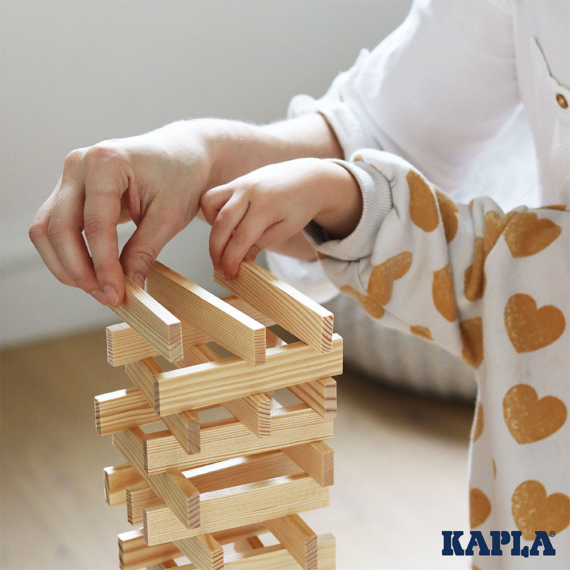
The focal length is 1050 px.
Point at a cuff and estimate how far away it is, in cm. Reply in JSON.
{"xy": [367, 219], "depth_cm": 74.3}
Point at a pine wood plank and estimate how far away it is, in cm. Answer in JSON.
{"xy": [235, 439], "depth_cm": 60.4}
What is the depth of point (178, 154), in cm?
69.2
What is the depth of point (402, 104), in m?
0.930
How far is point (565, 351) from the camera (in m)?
0.757
